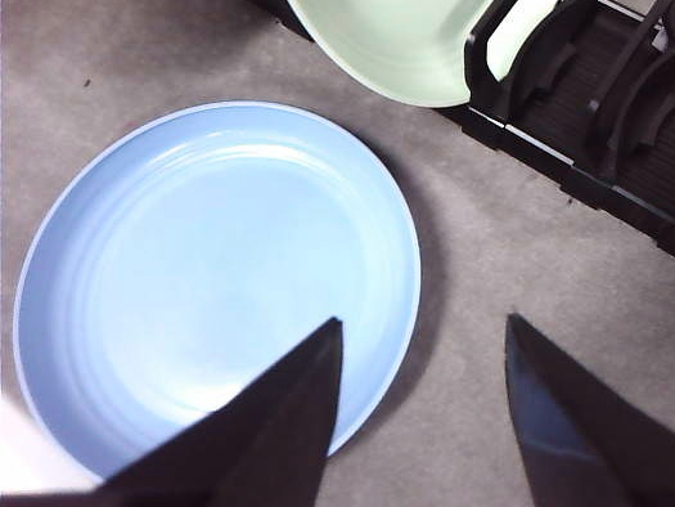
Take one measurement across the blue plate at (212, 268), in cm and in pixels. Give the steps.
True size ≈ 19.9 cm
Edges: (15, 308), (420, 261)
Size in pixels = √((420 − 15)² + (308 − 261)²) = 408 px
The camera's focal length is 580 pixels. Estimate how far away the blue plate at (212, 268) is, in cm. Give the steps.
Depth = focal length × true size ÷ size in pixels = 580 × 19.9 ÷ 408 = 28.3 cm
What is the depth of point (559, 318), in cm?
29.6
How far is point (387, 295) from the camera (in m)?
0.294
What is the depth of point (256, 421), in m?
0.081
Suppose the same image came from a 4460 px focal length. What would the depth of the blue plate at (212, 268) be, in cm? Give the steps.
Depth = focal length × true size ÷ size in pixels = 4460 × 19.9 ÷ 408 = 217.5 cm
